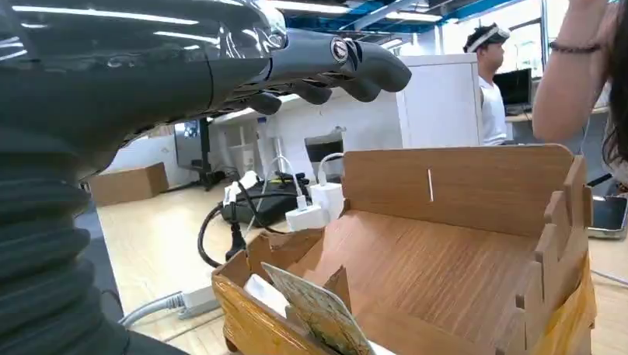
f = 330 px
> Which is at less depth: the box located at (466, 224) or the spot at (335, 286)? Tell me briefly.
The spot at (335, 286), by the look of it.
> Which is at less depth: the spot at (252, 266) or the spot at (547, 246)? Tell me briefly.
The spot at (547, 246), by the look of it.
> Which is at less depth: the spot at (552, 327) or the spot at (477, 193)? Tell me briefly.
The spot at (552, 327), by the look of it.
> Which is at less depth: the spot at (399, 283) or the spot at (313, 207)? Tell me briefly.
The spot at (399, 283), by the look of it.
